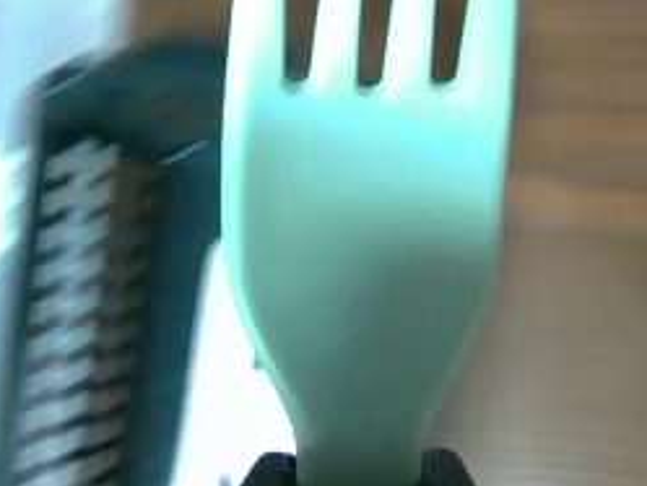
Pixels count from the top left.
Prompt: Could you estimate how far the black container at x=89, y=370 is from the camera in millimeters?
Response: Roughly 308 millimeters

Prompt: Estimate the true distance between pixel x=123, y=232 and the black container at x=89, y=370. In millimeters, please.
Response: Roughly 52 millimeters

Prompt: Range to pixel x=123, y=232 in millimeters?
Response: Roughly 322 millimeters

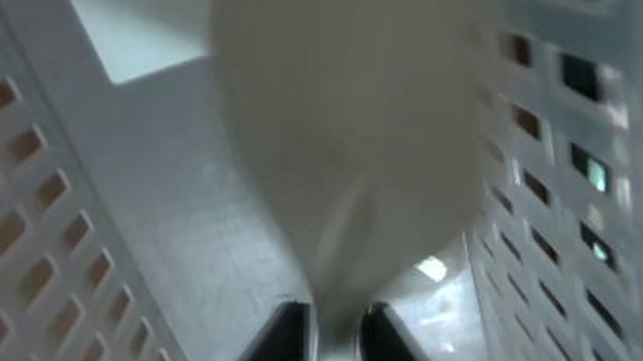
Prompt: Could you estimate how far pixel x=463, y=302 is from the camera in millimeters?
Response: Roughly 183 millimeters

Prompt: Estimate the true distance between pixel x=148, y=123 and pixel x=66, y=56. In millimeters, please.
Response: Roughly 28 millimeters

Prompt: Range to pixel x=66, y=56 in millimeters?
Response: Roughly 136 millimeters

